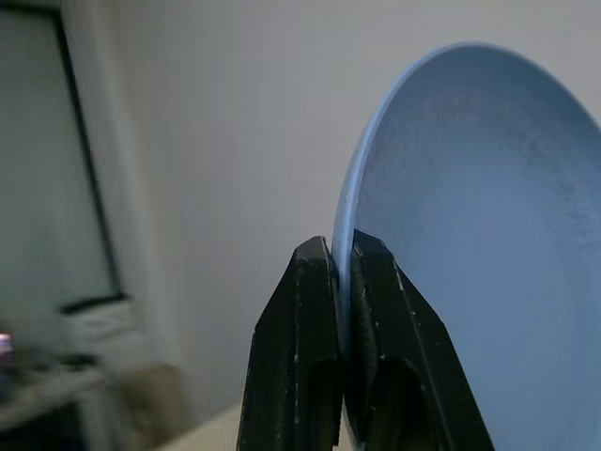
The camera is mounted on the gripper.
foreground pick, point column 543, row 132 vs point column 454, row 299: Point column 454, row 299
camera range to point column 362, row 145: 0.092 m
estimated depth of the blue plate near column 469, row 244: 0.142 m
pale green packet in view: No
